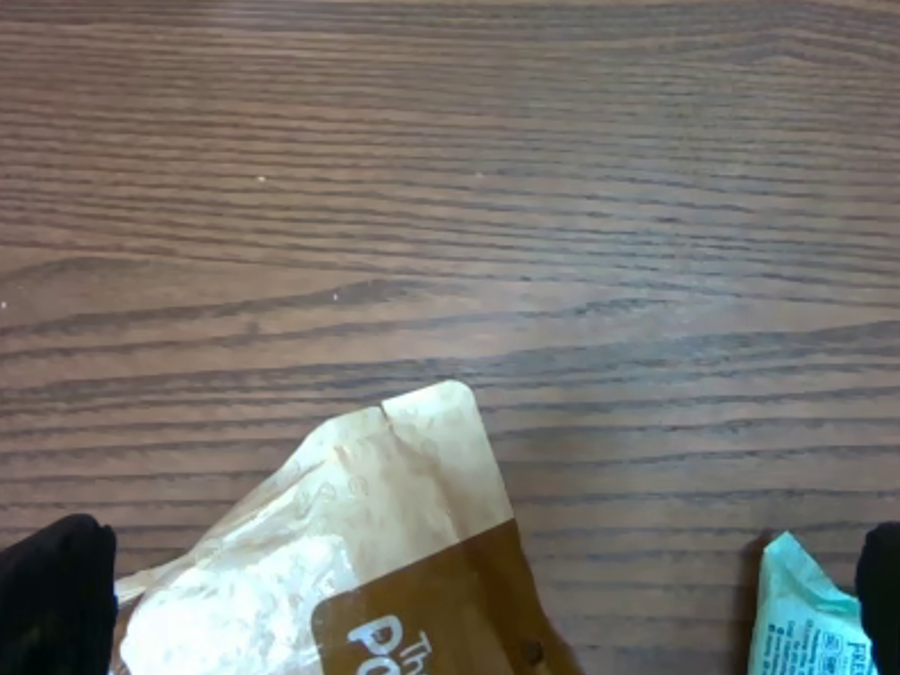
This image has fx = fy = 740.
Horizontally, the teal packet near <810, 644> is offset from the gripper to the right.
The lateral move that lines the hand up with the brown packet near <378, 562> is 0.034 m to the left.
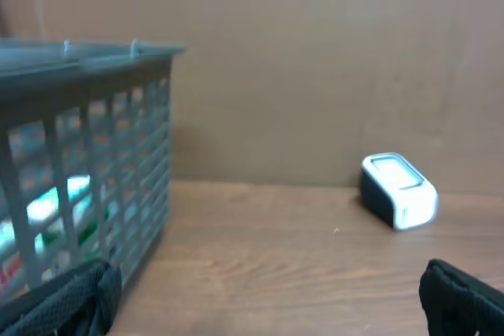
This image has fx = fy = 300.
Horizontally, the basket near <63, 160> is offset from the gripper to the left.
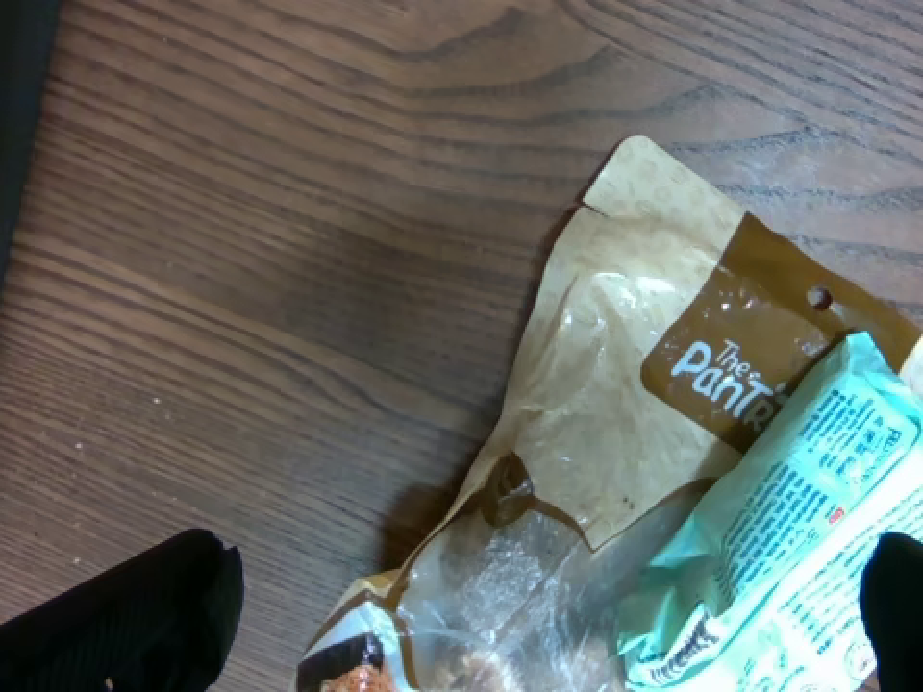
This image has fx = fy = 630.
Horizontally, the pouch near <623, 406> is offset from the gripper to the right.
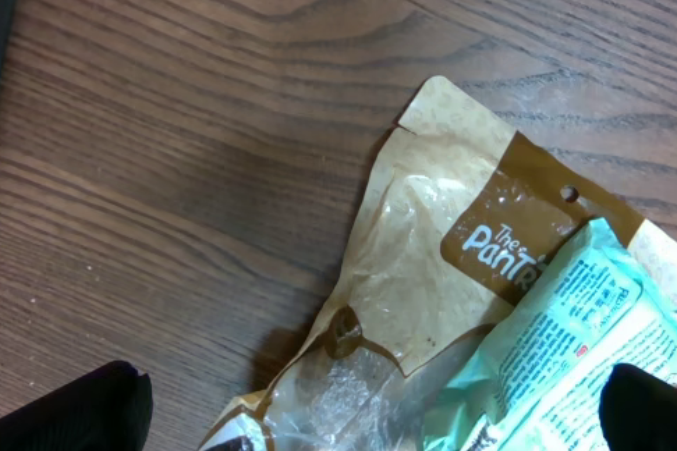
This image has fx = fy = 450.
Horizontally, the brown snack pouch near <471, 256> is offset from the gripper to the right.
